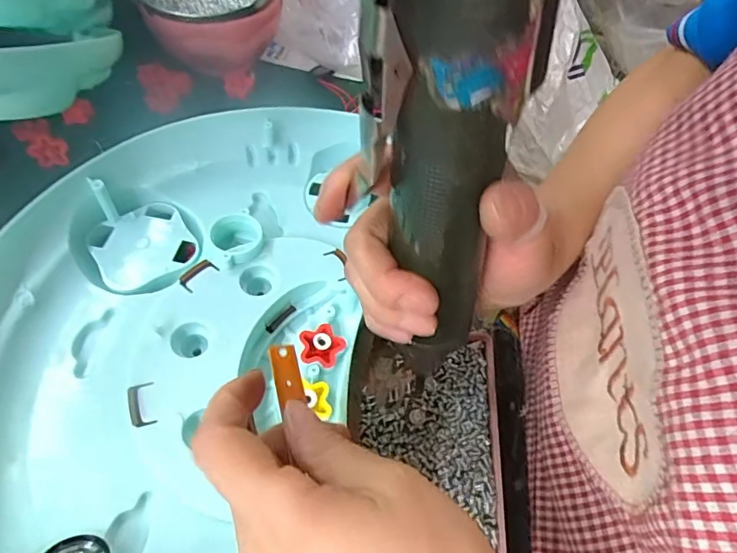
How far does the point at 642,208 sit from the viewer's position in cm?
18.5

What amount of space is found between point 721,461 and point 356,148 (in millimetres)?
280

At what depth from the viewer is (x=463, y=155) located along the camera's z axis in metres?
0.160

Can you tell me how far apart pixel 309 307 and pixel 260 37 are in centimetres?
25.7

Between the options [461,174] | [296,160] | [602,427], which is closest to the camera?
[461,174]

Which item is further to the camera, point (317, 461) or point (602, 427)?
point (602, 427)

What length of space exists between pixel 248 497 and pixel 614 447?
14.5cm

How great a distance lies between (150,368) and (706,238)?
0.249 metres

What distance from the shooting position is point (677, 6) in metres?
1.280

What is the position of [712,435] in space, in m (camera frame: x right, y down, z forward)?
(0.090, 0.042, 0.132)

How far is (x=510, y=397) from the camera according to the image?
316mm

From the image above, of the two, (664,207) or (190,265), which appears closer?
(664,207)

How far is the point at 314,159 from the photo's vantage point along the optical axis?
35.1 cm

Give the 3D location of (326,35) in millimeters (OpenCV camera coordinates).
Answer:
(-40, -227, 474)

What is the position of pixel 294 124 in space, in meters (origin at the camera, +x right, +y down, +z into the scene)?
(-0.051, -0.104, 0.342)

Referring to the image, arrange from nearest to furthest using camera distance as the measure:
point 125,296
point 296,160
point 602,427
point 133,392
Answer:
1. point 602,427
2. point 133,392
3. point 125,296
4. point 296,160

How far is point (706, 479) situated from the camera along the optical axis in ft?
0.428

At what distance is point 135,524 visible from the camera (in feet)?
0.742

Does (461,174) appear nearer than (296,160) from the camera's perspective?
Yes

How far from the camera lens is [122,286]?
0.289m

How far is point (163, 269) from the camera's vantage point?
0.297 metres

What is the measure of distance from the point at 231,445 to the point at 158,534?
4.03 inches

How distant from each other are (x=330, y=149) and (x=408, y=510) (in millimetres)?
257
